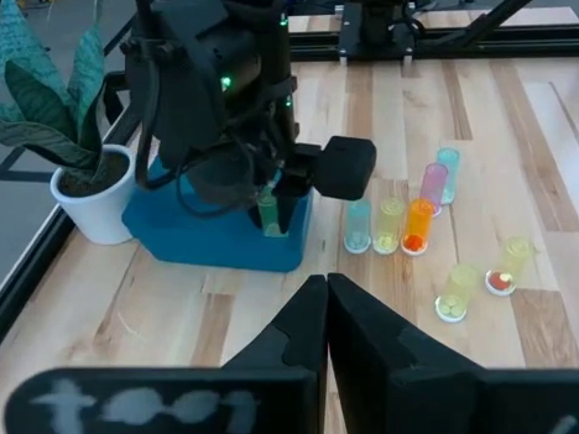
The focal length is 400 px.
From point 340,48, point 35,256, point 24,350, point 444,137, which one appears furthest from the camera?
point 340,48

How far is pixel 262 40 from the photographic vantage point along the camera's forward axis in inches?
10.43

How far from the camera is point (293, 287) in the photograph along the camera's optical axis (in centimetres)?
40.1

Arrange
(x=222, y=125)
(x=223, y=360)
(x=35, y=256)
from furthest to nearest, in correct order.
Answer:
(x=35, y=256)
(x=223, y=360)
(x=222, y=125)

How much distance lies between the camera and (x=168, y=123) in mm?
240

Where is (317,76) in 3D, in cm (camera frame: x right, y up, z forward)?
(4.7, 23.5, 67.0)

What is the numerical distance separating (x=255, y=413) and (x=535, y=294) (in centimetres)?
41.2

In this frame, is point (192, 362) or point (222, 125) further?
point (192, 362)

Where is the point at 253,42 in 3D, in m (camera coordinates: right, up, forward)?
(-0.023, 0.108, 0.249)

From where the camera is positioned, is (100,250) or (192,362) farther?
(100,250)

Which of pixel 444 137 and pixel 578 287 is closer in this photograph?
pixel 578 287

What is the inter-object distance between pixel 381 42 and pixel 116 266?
0.537 m

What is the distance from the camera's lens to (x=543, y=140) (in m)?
0.511

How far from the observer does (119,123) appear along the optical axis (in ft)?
2.014

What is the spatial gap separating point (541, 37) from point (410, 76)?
232 millimetres

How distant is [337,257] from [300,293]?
334 mm

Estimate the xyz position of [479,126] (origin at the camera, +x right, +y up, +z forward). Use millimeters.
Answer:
(259, 123, 543)

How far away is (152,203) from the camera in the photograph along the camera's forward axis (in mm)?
448

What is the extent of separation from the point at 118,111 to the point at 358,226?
47.9cm

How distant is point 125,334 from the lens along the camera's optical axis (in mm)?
383

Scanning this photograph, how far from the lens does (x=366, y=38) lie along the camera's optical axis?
0.674m

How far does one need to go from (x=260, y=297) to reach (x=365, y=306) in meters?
0.323

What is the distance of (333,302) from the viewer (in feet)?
0.287
